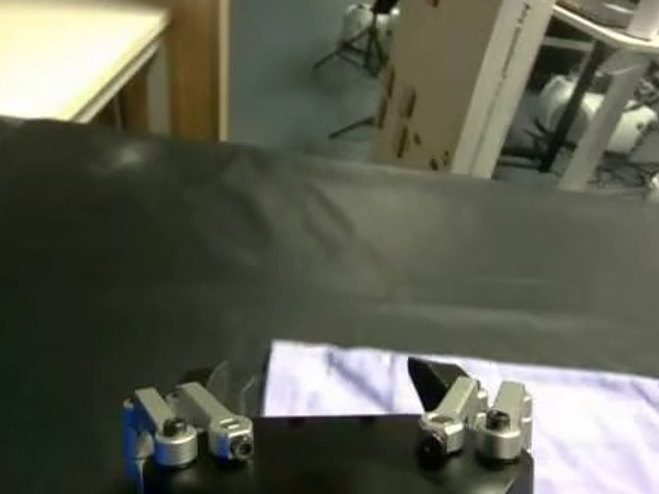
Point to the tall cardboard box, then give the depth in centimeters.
457,71, 116.4 centimeters
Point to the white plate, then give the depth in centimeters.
I'd need a view that shows the white plate, and this one doesn't.
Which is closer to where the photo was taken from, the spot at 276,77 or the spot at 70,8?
The spot at 70,8.
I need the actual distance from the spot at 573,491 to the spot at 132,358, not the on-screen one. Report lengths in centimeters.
24.6 centimeters.
